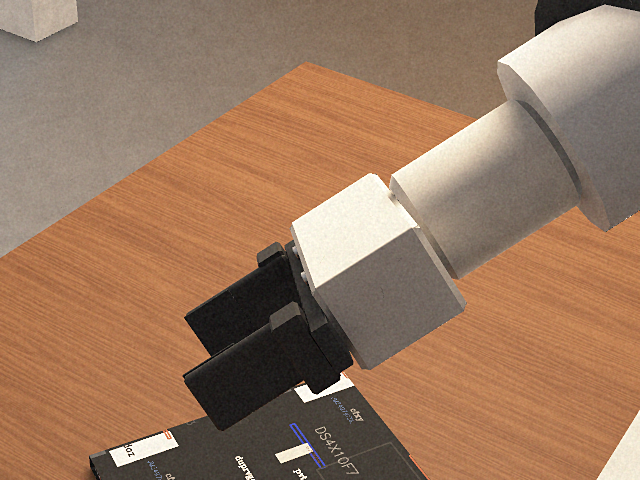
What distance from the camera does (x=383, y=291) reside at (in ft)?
1.177

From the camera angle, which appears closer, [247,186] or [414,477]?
[414,477]

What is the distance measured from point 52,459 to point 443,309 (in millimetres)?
536

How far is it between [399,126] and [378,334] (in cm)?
87.6

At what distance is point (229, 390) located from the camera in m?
0.371

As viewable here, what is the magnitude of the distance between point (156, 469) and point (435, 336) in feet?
0.853

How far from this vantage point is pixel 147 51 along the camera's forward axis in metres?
2.920

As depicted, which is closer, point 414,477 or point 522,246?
point 414,477

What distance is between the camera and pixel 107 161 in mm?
2502

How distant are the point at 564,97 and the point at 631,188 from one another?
0.119 feet

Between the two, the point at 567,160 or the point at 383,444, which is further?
the point at 383,444

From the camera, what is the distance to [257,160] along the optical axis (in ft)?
3.809

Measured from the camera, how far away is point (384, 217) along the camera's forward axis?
380mm

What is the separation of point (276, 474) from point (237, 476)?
2.6 centimetres

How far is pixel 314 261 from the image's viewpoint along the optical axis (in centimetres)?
38.1

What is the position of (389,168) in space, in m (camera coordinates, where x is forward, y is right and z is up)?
(1.156, 0.067, 0.069)

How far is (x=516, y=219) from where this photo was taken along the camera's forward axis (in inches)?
15.14

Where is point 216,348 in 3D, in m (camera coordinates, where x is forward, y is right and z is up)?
(0.436, -0.038, -0.040)

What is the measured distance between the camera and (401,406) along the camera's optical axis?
34.85 inches

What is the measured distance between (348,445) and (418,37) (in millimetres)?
2304

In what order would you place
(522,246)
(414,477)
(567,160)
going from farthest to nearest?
(522,246) → (414,477) → (567,160)

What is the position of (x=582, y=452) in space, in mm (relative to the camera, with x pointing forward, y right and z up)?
(852, 187, -151)

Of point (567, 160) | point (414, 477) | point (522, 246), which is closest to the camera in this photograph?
point (567, 160)
